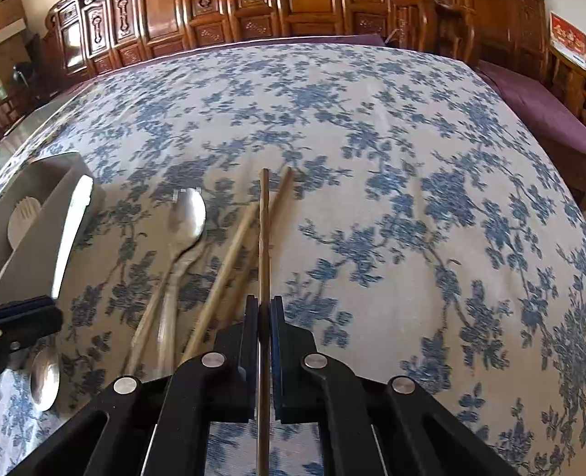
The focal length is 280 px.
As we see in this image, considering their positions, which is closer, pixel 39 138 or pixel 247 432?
pixel 247 432

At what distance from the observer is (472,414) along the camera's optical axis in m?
0.108

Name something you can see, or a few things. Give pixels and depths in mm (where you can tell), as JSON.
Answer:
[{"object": "dark wooden chopstick", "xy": [264, 239]}, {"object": "metal spoon", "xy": [185, 225], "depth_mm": 196}, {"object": "blue-flowered tablecloth", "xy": [402, 157], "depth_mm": 236}]

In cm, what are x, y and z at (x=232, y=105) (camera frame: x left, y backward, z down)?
(7.3, -32.1, -16.7)

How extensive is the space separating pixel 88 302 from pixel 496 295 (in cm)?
28.7

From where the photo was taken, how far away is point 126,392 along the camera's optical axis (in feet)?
0.191

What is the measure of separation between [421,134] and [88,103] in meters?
0.646

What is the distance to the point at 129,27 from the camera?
0.961 metres

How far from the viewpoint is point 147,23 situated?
3.119 feet

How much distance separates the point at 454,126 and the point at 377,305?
247 millimetres

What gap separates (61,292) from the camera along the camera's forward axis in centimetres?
16.8

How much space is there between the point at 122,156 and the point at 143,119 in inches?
3.75

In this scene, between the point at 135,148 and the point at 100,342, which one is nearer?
the point at 100,342

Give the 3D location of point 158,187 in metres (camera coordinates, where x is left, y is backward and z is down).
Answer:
(0.122, -0.233, -0.047)

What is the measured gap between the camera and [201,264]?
0.180 metres

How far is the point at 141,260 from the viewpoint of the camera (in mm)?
185

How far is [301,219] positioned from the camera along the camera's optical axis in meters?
0.198

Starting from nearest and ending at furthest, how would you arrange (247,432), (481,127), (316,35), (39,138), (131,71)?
(247,432)
(481,127)
(39,138)
(131,71)
(316,35)
